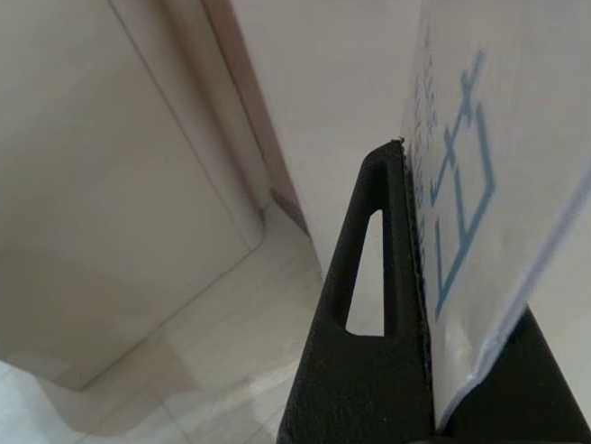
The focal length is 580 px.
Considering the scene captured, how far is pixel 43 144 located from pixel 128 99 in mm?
110

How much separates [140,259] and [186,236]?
0.089m

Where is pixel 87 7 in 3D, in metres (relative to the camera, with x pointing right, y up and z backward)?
(-0.216, 0.223, -0.609)

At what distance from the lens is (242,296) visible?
3.796ft

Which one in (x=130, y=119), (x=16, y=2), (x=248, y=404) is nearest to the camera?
(x=16, y=2)

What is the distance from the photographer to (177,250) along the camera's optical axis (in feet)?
3.357

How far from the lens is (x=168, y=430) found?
106.6 cm

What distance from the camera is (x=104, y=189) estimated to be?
804 mm

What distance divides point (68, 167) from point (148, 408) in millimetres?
542

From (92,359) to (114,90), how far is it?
1.882ft

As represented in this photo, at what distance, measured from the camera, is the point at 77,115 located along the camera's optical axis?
0.685m

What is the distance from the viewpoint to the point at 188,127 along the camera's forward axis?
83.9 centimetres

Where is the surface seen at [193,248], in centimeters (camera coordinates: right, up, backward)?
(-18.1, -4.6, -105.1)

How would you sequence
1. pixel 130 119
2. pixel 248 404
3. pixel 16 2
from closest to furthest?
pixel 16 2, pixel 130 119, pixel 248 404

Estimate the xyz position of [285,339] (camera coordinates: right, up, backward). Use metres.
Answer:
(-0.019, -0.219, -1.098)

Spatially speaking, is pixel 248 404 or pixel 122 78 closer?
pixel 122 78

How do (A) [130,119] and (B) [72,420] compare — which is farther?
(B) [72,420]

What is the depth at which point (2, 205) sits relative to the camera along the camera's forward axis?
0.709 m

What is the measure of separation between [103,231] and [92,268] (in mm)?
76

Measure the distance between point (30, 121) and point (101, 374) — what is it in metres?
0.630

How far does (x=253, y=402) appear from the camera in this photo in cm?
105.2

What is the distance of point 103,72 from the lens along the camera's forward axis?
2.205 ft
